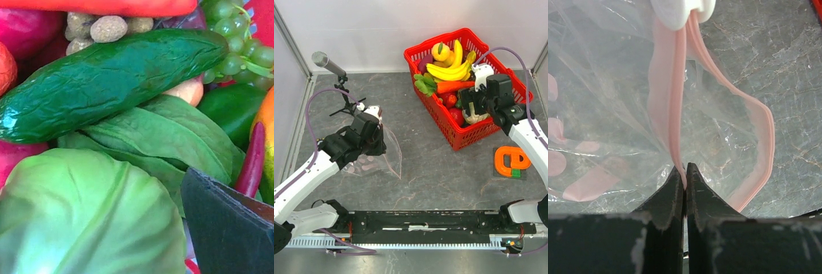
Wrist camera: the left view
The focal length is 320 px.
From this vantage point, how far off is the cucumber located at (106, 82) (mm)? I'd say 183 millimeters.
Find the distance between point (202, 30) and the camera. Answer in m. Roughly 0.22 meters from the viewpoint.
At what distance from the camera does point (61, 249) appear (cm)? About 12 centimeters from the camera.
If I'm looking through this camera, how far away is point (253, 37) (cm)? Approximately 30 centimeters.
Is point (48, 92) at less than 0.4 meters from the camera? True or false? True
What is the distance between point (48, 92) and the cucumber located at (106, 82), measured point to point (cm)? Just about 3 centimeters.
